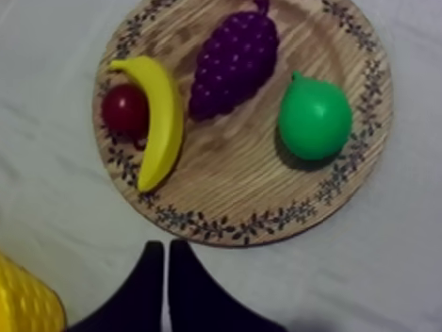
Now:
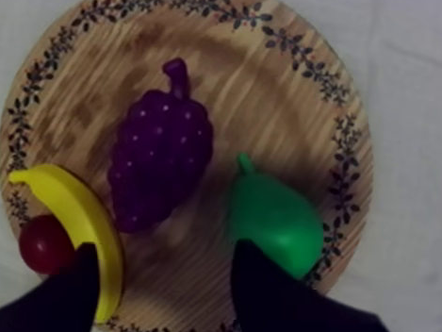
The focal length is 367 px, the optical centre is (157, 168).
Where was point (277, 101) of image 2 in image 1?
[326, 45]
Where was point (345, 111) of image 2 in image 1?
[373, 57]
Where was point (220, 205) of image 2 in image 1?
[272, 109]
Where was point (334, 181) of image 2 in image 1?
[362, 102]
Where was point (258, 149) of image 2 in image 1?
[308, 74]
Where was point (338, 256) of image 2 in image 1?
[363, 162]
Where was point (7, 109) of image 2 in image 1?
[126, 21]
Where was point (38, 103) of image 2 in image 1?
[152, 20]
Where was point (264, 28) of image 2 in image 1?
[323, 0]
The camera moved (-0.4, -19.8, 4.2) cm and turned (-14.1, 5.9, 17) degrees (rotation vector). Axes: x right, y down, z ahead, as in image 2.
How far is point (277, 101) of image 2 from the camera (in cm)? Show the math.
In image 1: (326, 45)
Lens distortion: too large to triangulate
Depth ≈ 26.2 cm
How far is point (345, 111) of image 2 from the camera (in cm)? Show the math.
In image 1: (373, 57)
Lens distortion: too large to triangulate
Depth ≈ 24.3 cm
